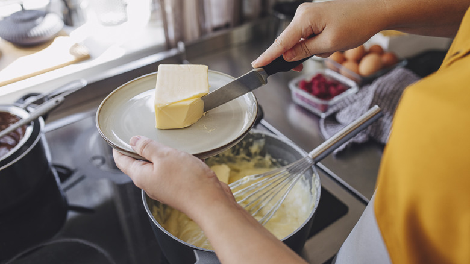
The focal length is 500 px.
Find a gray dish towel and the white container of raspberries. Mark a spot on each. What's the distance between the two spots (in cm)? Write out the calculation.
Gray dish towel: pixel (364, 102), depth: about 91.6 cm
White container of raspberries: pixel (321, 90), depth: about 98.2 cm
Difference in the image plane: about 7.3 cm
Depth difference = 98.2 - 91.6 = 6.6 cm
Distance = sqrt(difference in the image plane^2 + depth difference^2) = sqrt(7.3^2 + 6.6^2) = 9.8 cm
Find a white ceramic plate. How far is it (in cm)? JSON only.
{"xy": [188, 139], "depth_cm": 62.5}
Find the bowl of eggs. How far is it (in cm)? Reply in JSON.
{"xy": [363, 62], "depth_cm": 102.8}
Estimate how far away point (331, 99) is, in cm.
97.5
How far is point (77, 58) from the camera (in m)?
1.039
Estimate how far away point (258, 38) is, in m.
1.236
